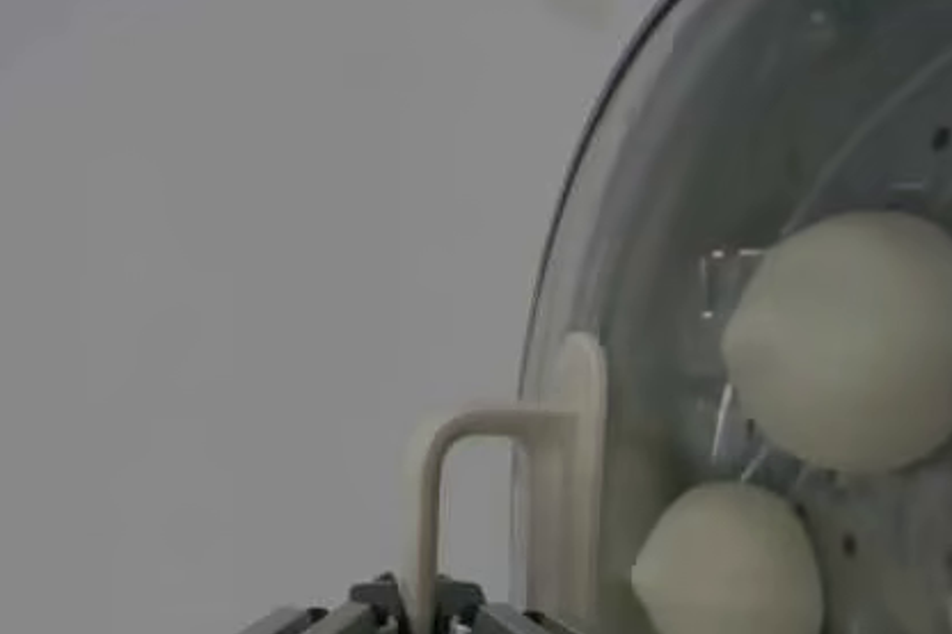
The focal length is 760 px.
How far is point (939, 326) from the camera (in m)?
0.196
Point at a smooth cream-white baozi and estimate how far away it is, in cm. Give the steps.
Pixel: (854, 344)
Endpoints: (803, 455), (920, 220)
Span in the image = √((920 − 803)² + (455 − 220)²) = 263 px
Real span ≈ 7.4 cm
Depth = focal length × real span ÷ span in the image = 760 × 7.4 ÷ 263 = 21.4 cm
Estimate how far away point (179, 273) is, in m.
0.515
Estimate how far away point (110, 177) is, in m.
0.511
